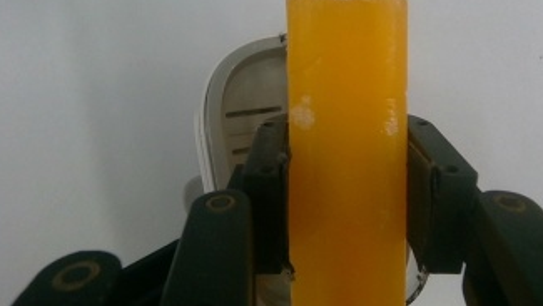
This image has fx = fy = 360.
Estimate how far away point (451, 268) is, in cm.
7.9
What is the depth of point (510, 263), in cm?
5.6
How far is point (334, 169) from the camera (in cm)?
8.5
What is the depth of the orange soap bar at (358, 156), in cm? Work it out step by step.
Real size ≈ 2.7 cm
Endpoints: (293, 156), (405, 156)
Size in the image = 405 - 293 = 112 px
Depth = focal length × real size / size in the image = 360 × 2.7 / 112 = 8.7 cm
